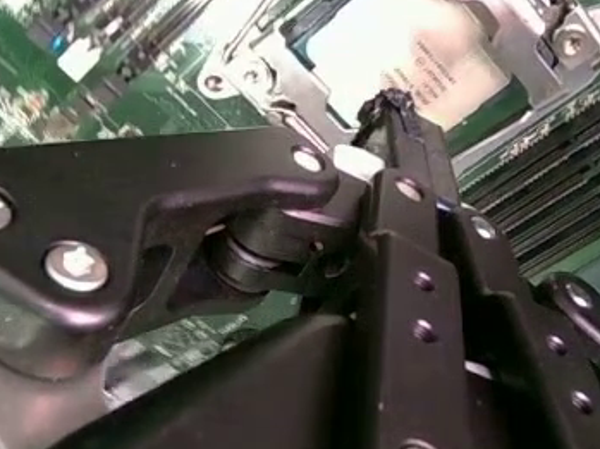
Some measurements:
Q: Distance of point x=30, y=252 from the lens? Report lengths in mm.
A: It's about 73 millimeters away.
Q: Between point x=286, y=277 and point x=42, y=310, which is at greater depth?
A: I'd go with point x=286, y=277.
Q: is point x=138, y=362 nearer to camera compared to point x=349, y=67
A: No
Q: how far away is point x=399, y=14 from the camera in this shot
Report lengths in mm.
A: That's 167 millimeters.
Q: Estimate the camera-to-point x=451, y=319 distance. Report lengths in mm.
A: Approximately 90 millimeters.
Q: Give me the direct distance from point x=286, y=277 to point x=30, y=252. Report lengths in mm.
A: 51 millimeters
